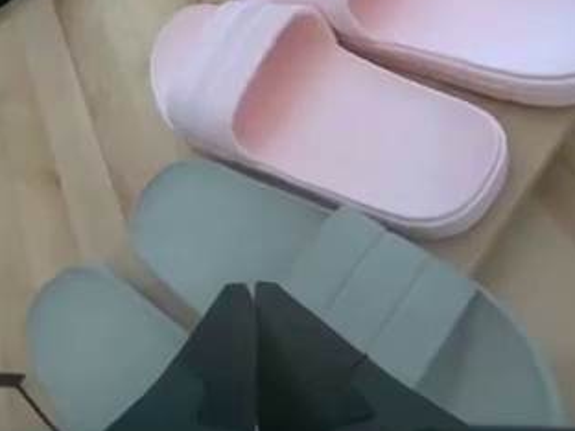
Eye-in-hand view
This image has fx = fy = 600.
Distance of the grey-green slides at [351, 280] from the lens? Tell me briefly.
About 283 millimetres.

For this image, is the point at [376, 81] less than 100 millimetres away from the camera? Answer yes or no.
no

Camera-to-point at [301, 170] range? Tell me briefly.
Close to 351 millimetres.

